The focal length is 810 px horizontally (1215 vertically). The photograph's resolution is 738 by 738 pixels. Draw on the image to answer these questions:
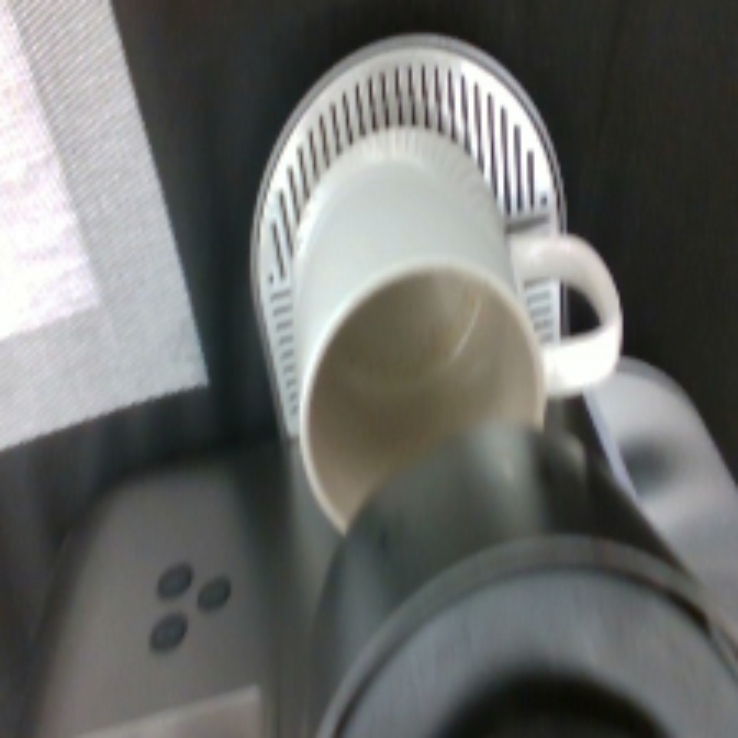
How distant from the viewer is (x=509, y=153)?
1.209ft

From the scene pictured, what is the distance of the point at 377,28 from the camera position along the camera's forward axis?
0.364m

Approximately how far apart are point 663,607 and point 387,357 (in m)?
0.246

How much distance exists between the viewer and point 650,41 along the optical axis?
0.378 metres

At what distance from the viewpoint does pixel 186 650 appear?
0.342m

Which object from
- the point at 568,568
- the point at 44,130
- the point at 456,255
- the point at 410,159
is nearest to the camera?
the point at 568,568

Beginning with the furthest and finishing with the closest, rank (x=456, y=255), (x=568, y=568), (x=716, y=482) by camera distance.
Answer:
(x=716, y=482) > (x=456, y=255) > (x=568, y=568)

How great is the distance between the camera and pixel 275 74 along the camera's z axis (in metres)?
0.367

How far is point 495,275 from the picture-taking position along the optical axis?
29.4 cm

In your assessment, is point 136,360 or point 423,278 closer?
point 423,278

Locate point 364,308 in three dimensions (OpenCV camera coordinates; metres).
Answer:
(-0.008, -0.020, 0.388)

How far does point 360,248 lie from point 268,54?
0.094 meters

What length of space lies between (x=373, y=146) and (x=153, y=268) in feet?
0.402

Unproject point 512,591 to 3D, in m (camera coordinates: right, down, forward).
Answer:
(0.025, 0.028, 0.153)

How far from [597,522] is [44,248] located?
1.029 ft

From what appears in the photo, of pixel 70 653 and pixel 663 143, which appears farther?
pixel 663 143

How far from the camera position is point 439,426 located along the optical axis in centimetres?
37.8

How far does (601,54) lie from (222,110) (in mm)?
176

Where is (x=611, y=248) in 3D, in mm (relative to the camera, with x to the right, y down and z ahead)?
(117, -41, 415)

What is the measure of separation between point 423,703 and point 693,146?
0.305m

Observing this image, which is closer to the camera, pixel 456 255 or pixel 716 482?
pixel 456 255

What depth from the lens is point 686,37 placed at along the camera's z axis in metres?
0.380

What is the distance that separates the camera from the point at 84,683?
1.124 feet
